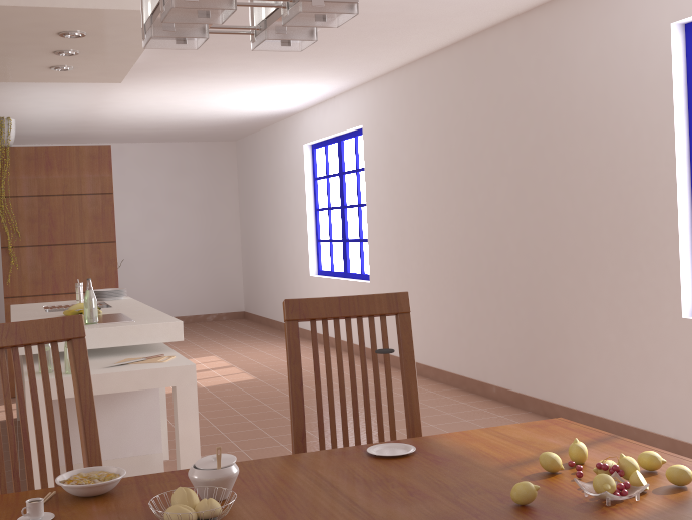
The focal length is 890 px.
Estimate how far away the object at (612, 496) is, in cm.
156.6
